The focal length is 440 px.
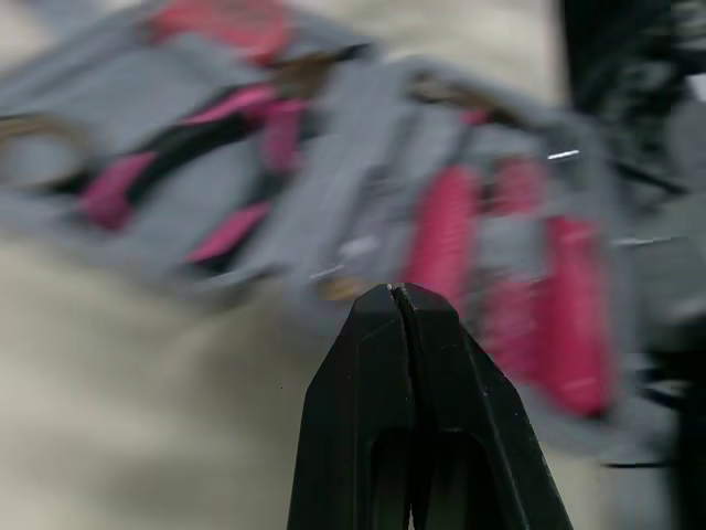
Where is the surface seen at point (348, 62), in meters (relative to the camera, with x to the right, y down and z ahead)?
(-0.003, -0.109, 0.236)

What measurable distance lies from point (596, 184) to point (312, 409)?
8.79 inches

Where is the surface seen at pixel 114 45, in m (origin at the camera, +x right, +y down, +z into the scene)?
(-0.107, -0.097, 0.194)

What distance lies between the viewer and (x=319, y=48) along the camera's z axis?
0.24 m

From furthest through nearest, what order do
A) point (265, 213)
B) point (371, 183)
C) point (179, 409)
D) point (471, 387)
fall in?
point (371, 183) → point (265, 213) → point (179, 409) → point (471, 387)

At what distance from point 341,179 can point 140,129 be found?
0.08m

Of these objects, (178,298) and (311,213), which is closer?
(178,298)

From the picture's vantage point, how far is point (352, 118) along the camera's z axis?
0.21 meters

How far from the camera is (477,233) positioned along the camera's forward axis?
18.2 cm

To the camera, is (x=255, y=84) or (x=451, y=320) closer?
(x=451, y=320)

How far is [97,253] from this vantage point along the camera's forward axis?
143mm

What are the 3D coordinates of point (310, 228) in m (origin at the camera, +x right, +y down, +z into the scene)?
(-0.016, -0.013, 0.159)

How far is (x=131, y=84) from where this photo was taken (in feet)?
0.62

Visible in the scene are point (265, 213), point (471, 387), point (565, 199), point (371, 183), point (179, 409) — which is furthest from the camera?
point (565, 199)

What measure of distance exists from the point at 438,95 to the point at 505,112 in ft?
0.14

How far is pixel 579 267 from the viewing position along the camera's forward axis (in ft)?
0.60

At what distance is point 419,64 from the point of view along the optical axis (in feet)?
0.91

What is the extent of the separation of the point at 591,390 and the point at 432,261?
0.07 metres

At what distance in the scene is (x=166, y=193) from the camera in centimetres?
15.7

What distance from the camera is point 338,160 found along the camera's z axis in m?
0.18

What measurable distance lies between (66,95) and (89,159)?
0.04 m

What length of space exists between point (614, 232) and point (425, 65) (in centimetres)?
15.2

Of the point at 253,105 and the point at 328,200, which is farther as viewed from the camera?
the point at 253,105
